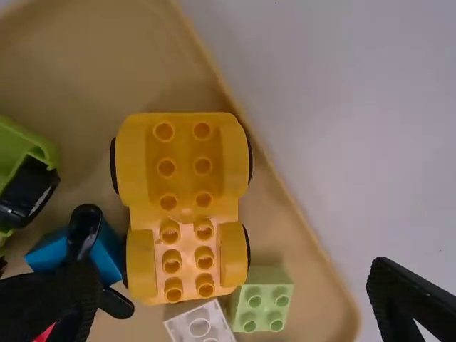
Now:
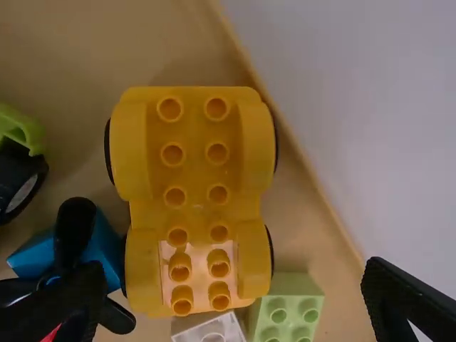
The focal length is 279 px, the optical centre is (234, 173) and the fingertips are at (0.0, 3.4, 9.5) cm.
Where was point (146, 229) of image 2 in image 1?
[143, 230]
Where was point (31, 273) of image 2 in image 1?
[46, 268]
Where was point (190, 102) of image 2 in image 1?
[180, 126]
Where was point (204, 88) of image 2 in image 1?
[191, 114]
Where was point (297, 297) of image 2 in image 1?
[270, 285]
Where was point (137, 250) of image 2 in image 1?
[136, 247]
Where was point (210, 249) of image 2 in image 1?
[197, 245]
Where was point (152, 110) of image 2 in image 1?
[149, 132]
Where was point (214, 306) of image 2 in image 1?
[200, 293]
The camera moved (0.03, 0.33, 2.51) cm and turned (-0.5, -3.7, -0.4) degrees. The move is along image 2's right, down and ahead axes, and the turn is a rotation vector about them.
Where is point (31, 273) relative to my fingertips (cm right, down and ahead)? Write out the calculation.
In image 1: (46, 268)
Lens distortion: small
Without the rotation = (46, 268) rotated by (0.5, 3.7, 0.4) degrees = (71, 260)
Shift in x = 71 - 31 = 40 px
Pixels from centre = 71 - 234 = -163 px
Depth = (focal length * move right - pixels from centre * move ahead) / shift = (279 * 0.03 - (-163) * 2.51) / 40 = (8.37 - (-409.13)) / 40 = 417.5 / 40 = 10.4 cm
Right of the camera = (x - centre x) * depth / focal length = (31 - 234) * 10.4 / 279 = -7.6 cm
Down from the camera = (y - centre y) * depth / focal length = (273 - 173) * 10.4 / 279 = 3.7 cm
Offset = (right, down, depth) - fingertips = (-7.6, 3.7, 10.4) - (0.0, 3.4, 9.5) = (-7.6, 0.3, 0.9) cm
Between the fingers? no
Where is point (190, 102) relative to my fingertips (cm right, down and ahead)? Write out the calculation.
In image 1: (180, 126)
Lens distortion: small
Without the rotation = (180, 126) rotated by (0.5, 3.7, 0.4) degrees = (199, 124)
Shift in y = 124 - 102 = 22 px
Pixels from centre = 124 - 173 = -49 px
Depth = (focal length * move down - pixels from centre * move ahead) / shift = (279 * 0.33 - (-49) * 2.51) / 22 = (92.07 - (-122.99)) / 22 = 215.06 / 22 = 9.8 cm
Right of the camera = (x - centre x) * depth / focal length = (190 - 234) * 9.8 / 279 = -1.5 cm
Down from the camera = (y - centre y) * depth / focal length = (102 - 173) * 9.8 / 279 = -2.5 cm
Offset = (right, down, depth) - fingertips = (-1.5, -2.5, 9.8) - (0.0, 3.4, 9.5) = (-1.5, -5.9, 0.3) cm
Between the fingers? no
